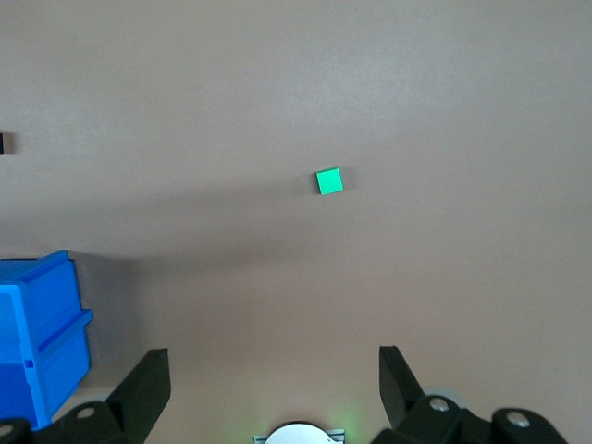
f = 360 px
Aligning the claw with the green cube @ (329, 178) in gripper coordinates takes 6.4 cm right and 8.4 cm up.
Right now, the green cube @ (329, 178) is 42.2 cm from the gripper tips.
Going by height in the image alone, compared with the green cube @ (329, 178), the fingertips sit lower.
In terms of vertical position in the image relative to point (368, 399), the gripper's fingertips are further up.
